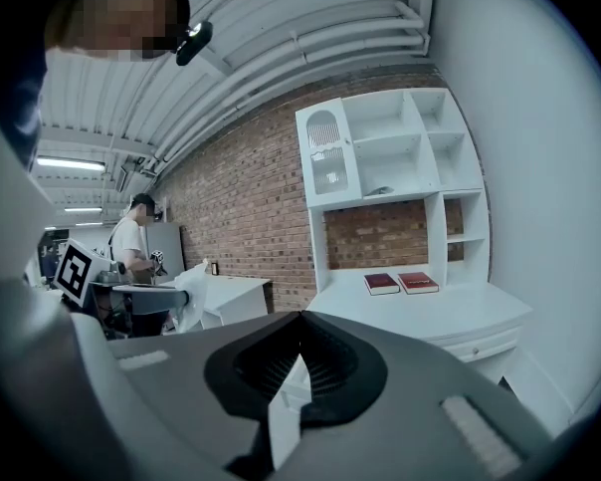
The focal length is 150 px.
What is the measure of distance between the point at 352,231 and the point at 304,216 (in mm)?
387

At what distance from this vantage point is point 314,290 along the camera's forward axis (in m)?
1.203

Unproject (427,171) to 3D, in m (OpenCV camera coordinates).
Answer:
(0.684, -0.367, 0.622)

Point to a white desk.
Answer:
(469, 314)

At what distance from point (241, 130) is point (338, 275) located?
1763mm

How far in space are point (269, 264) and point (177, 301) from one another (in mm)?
1207

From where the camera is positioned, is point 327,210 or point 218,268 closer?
point 327,210

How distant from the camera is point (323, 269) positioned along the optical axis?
98.0 cm

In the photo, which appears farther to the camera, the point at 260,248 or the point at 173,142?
the point at 173,142

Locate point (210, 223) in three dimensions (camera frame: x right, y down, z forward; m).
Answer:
(-1.093, -0.202, 1.661)

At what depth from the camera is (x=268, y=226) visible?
4.345 feet

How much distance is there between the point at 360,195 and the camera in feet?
2.329

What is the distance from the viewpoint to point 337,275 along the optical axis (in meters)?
1.046

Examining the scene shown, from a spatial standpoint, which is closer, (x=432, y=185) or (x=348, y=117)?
(x=432, y=185)

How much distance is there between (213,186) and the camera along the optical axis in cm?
159.9

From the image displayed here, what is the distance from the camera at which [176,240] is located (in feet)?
6.133

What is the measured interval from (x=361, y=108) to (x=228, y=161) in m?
1.414

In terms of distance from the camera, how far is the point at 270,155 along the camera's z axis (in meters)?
1.255
